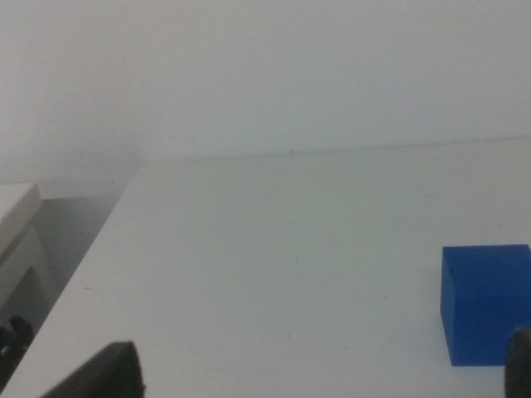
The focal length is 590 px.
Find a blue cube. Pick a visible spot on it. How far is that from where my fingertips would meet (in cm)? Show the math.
Where the fingertips would meet: at (335, 371), depth ≈ 11.9 cm
Blue cube: at (496, 290), depth ≈ 31.1 cm
Forward = object depth − fingertip depth = 31.1 − 11.9 = 19.2 cm
Right of the fingertips ≈ 9.0 cm
Down from the fingertips ≈ 0.4 cm
Total distance = √(forward² + right² + down²) = √(19.2² + 9.0² + 0.4²) = 21.2 cm
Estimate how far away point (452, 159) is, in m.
0.586
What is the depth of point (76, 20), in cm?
57.2
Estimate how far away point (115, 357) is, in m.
0.107
